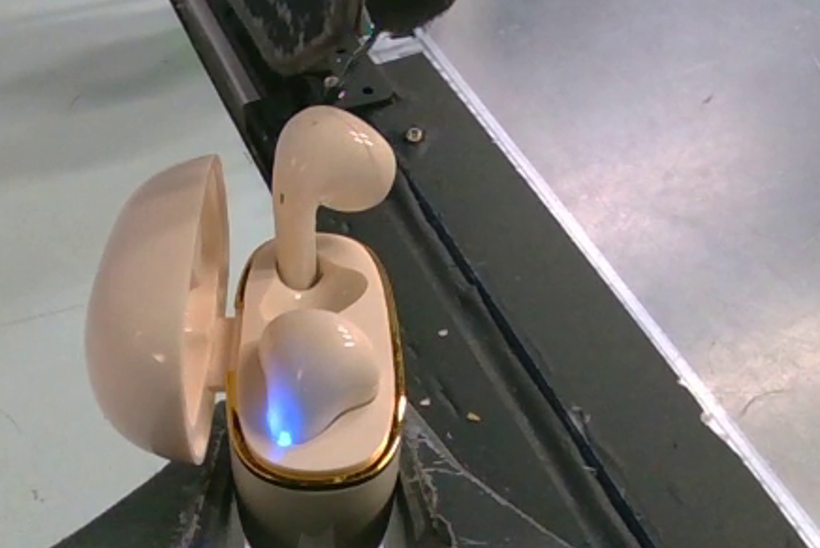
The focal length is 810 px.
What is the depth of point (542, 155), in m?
0.45
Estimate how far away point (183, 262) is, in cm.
9.7
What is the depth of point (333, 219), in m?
0.41
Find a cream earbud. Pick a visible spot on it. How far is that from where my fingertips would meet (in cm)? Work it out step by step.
Where the fingertips would meet: at (322, 427), depth ≈ 14.9 cm
Cream earbud: at (333, 153), depth ≈ 11.9 cm
Ahead = object depth - fingertip depth = 11.9 - 14.9 = -3.0 cm
Right of the fingertips ≈ 0.2 cm
Down from the fingertips ≈ -4.4 cm
Distance = sqrt(ahead^2 + right^2 + down^2) = sqrt((-3.0)^2 + 0.2^2 + (-4.4)^2) = 5.3 cm
